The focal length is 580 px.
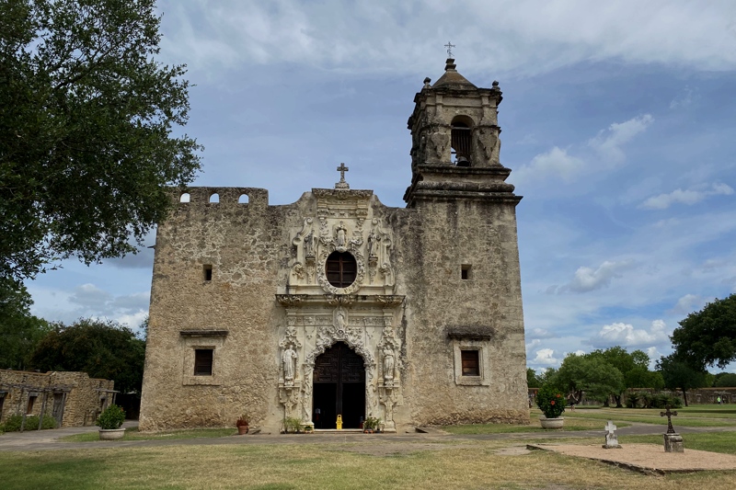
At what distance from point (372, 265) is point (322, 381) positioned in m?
4.16

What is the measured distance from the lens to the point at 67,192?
9.77 metres

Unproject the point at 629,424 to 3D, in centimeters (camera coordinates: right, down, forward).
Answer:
(808, 554, 1781)

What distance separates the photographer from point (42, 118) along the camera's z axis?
27.8 feet

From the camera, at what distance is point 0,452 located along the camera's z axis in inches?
519

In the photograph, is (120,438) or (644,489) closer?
(644,489)

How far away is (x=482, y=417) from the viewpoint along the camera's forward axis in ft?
62.0

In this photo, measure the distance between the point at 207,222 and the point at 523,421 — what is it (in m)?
12.5

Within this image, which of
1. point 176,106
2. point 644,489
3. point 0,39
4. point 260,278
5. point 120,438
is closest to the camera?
point 644,489

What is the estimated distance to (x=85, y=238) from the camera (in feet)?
33.9

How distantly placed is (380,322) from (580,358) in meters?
36.1

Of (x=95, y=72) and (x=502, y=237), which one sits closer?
(x=95, y=72)

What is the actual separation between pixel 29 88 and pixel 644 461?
1121cm

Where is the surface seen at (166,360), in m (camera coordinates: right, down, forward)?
(-6.50, 3.73, 18.58)

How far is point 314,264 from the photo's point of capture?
19.4m

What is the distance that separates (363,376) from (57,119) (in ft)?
41.8

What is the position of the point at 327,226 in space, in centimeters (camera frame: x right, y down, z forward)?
(-138, -64, 1992)

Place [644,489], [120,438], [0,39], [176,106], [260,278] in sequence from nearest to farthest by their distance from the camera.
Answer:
[644,489]
[0,39]
[176,106]
[120,438]
[260,278]

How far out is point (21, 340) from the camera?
144ft

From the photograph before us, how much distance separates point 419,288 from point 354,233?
2914mm

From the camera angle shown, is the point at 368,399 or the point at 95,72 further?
the point at 368,399

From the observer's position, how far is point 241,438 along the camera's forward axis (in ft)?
51.9

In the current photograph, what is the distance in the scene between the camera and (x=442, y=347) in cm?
1928
